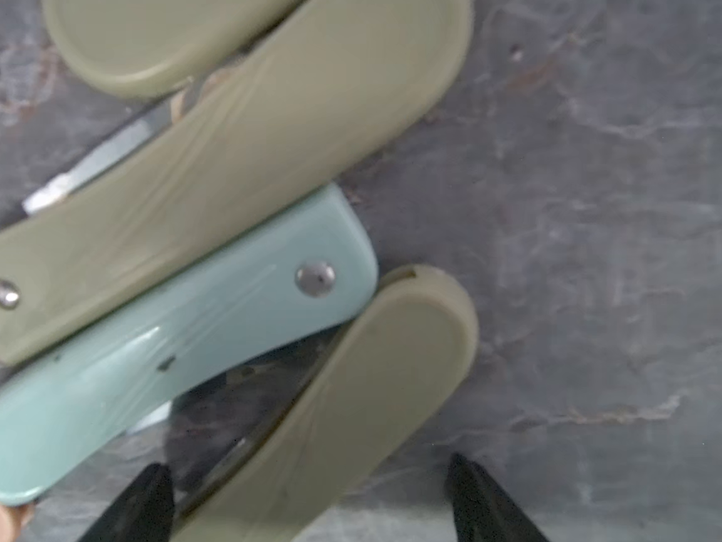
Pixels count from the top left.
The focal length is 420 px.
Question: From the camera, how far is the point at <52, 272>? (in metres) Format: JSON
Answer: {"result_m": 0.07}

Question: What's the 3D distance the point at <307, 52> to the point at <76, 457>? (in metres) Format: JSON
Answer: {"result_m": 0.09}

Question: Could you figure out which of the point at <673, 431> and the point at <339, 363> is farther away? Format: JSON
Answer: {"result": "point at <673, 431>"}

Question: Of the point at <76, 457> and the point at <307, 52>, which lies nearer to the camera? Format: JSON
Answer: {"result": "point at <307, 52>"}

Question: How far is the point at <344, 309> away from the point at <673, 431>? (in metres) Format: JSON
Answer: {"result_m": 0.08}

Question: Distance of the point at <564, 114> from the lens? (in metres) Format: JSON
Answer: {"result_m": 0.08}

